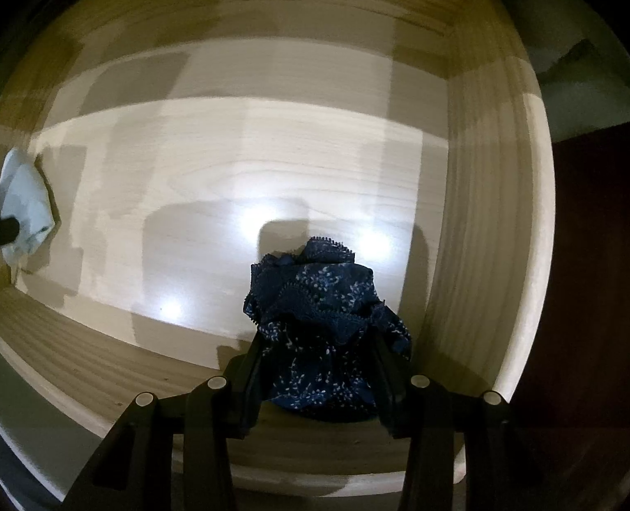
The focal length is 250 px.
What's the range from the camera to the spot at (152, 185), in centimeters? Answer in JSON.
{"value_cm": 11.7}
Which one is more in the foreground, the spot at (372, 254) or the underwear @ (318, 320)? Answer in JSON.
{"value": "underwear @ (318, 320)"}
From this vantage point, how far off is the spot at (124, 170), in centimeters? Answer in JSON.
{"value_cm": 11.4}
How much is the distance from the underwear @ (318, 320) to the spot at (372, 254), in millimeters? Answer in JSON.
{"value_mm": 51}
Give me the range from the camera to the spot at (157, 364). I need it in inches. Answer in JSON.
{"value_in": 4.9}
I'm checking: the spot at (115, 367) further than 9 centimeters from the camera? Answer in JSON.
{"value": true}
